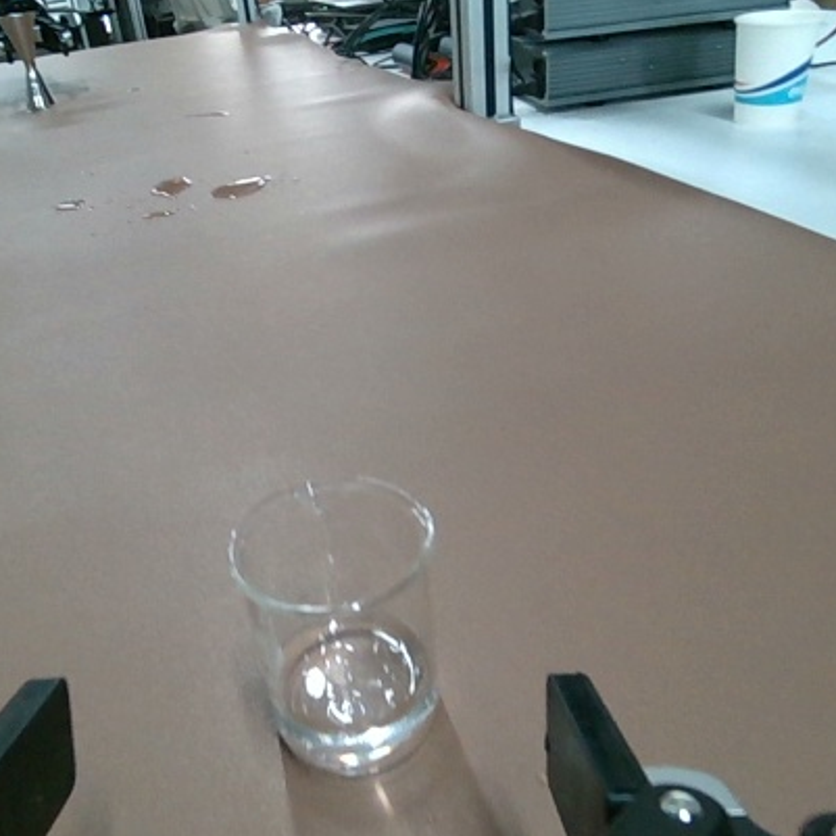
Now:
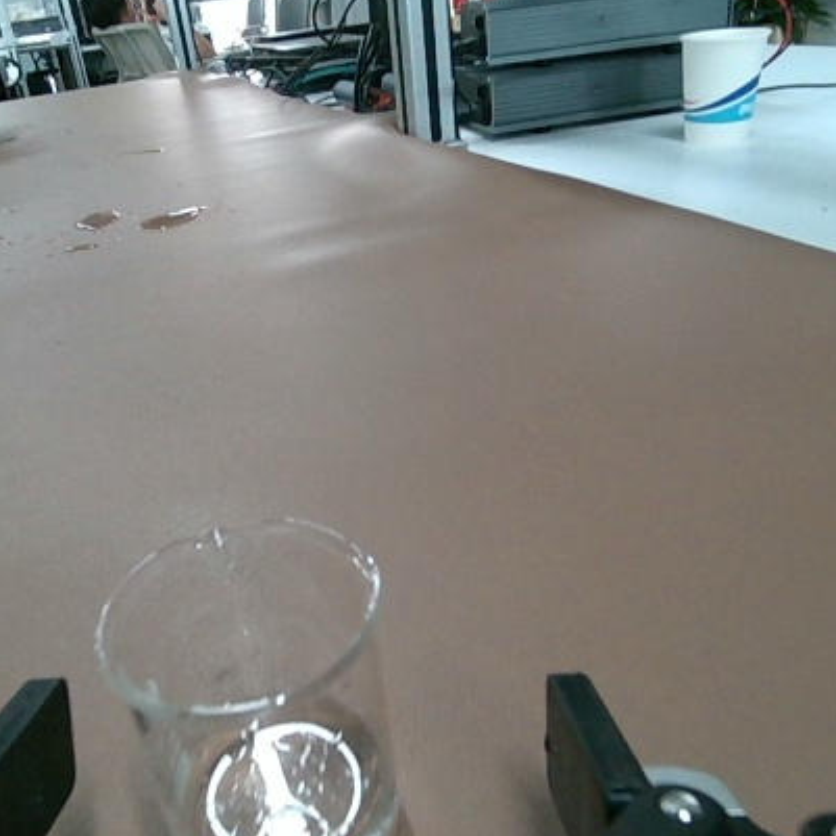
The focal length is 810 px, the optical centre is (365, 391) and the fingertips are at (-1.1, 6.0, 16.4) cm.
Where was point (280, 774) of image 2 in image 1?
[346, 669]
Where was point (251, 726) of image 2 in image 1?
[328, 633]
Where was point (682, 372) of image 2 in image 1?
[703, 361]
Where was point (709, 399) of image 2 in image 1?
[725, 388]
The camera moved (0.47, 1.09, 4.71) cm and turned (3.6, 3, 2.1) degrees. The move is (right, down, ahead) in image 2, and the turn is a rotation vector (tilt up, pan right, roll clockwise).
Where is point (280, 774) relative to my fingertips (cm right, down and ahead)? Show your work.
Match in image 1: (346, 669)
Lens distortion: small
Corrected for the turn = (346, 669) rotated by (-3.6, -3, -2.1) degrees = (314, 729)
Shift in y = 729 − 774 = -45 px
Pixels from centre = 729 − 391 = 338 px
Depth = (focal length × move down − pixels from centre × move ahead) / shift = (810 × 1.09 − 338 × 4.71) / (-45) = (882.9 − 1591.98) / (-45) = -709.08 / (-45) = 15.8 cm
Right of the camera = (x − centre x) × depth / focal length = (280 − 365) × 15.8 / 810 = -1.7 cm
Down from the camera = (y − centre y) × depth / focal length = (774 − 391) × 15.8 / 810 = 7.5 cm
Offset = (right, down, depth) − fingertips = (-1.7, 7.5, 15.8) − (-1.1, 6.0, 16.4) = (-0.6, 1.5, -0.6) cm
Between the fingers? maybe
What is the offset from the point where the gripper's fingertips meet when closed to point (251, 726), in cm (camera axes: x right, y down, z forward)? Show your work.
Match in image 1: (328, 633)
Lens distortion: small
Corrected for the turn = (328, 633) rotated by (-3.6, -3, -2.1) degrees = (294, 693)
Shift in x = 294 − 251 = 43 px
Pixels from centre = 294 − 365 = -71 px
Depth = (focal length × move right − pixels from centre × move ahead) / shift = (810 × 0.47 − (-71) × 4.71) / 43 = (380.7 − (-334.41)) / 43 = 715.11 / 43 = 16.6 cm
Right of the camera = (x − centre x) × depth / focal length = (251 − 365) × 16.6 / 810 = -2.3 cm
Down from the camera = (y − centre y) × depth / focal length = (726 − 391) × 16.6 / 810 = 6.9 cm
Offset = (right, down, depth) − fingertips = (-2.3, 6.9, 16.6) − (-1.1, 6.0, 16.4) = (-1.2, 0.9, 0.2) cm
Between the fingers? yes
